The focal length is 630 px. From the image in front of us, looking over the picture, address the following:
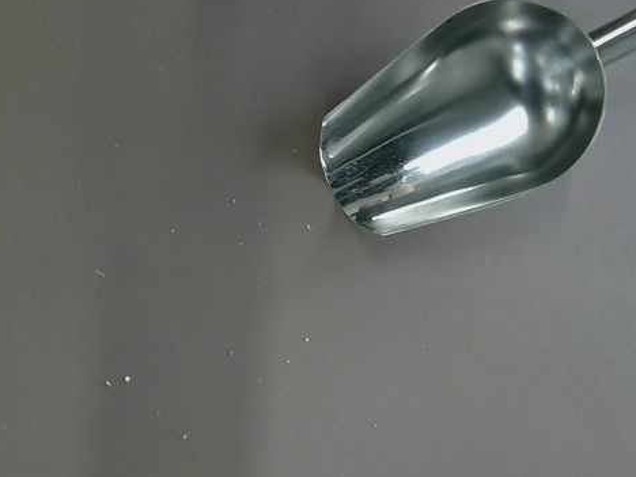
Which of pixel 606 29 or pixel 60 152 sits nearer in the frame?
pixel 606 29

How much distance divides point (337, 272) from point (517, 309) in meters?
0.103

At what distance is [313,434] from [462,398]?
86mm

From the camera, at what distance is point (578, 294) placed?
34.5 centimetres

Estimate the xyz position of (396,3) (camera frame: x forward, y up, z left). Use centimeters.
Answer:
(34.8, 13.1, -4.3)

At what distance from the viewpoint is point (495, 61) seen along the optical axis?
318mm

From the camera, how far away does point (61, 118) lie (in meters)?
0.358

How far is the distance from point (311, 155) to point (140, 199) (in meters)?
0.098

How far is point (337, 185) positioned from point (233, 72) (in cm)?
8.6

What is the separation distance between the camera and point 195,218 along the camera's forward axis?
0.355 metres

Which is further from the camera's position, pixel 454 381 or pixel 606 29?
pixel 454 381

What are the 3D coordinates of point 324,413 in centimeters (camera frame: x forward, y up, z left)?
(35.3, -9.9, -0.4)

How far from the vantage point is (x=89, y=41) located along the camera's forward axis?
0.357m

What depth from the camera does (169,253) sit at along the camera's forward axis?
0.356 m

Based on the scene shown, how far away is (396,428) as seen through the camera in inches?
13.82

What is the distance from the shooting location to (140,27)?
35.5 cm

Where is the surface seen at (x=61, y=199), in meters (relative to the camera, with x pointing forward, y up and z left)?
(0.358, 0.022, 0.142)

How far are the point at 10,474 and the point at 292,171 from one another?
233 millimetres

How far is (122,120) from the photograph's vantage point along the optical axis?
356mm

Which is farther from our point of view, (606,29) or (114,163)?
(114,163)

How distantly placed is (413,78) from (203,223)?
139 millimetres
